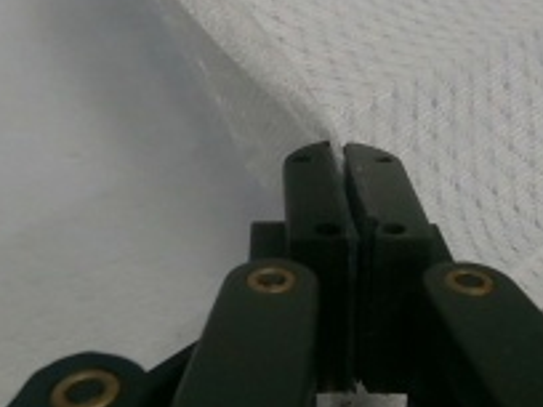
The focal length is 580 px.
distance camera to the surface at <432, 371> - 0.07 m
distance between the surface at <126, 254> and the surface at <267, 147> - 0.04 m
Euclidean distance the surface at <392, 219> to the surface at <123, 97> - 0.08 m
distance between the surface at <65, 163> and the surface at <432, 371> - 0.09 m
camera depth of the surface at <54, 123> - 0.13 m
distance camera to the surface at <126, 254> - 0.13 m
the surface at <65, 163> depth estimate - 0.13 m
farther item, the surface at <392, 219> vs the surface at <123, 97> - The surface at <123, 97>
